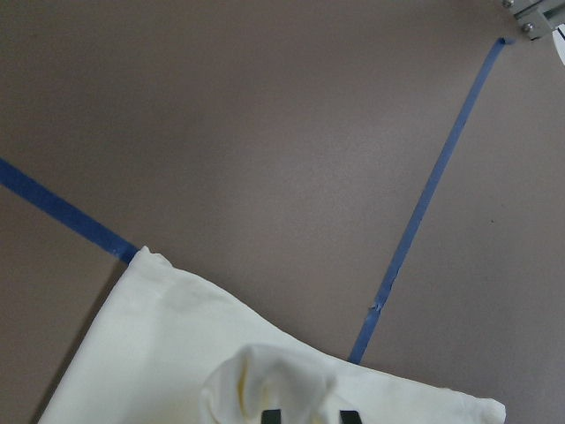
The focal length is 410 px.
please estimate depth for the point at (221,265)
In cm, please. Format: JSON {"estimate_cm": 23.9}
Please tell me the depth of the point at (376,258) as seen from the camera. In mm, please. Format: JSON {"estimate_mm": 296}
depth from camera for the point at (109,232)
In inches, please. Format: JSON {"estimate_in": 8.5}
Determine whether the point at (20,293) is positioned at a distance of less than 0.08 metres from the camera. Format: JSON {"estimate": false}
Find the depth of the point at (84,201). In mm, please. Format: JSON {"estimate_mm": 212}
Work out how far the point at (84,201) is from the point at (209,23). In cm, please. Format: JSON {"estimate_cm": 13.3}
